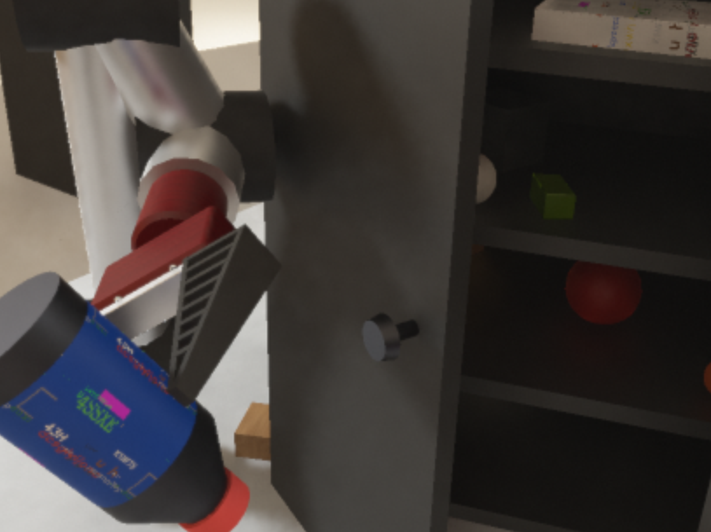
- line length the surface at (561, 452) to the book near (682, 28) (cm): 43.0
- line length the bottle near (91, 410) to the surface at (114, 65) (cm): 24.8
- line length the surface at (551, 414) to the surface at (70, 403) (cm): 60.8
- line length the surface at (573, 468) to the surface at (437, 35) (cm): 50.1
- greater camera distance (the book near (682, 28), the bottle near (91, 410)): book
- greater camera distance (the surface at (551, 414), the surface at (114, 65)): surface at (551, 414)
- further back: the surface at (138, 314) or the surface at (573, 468): surface at (573, 468)
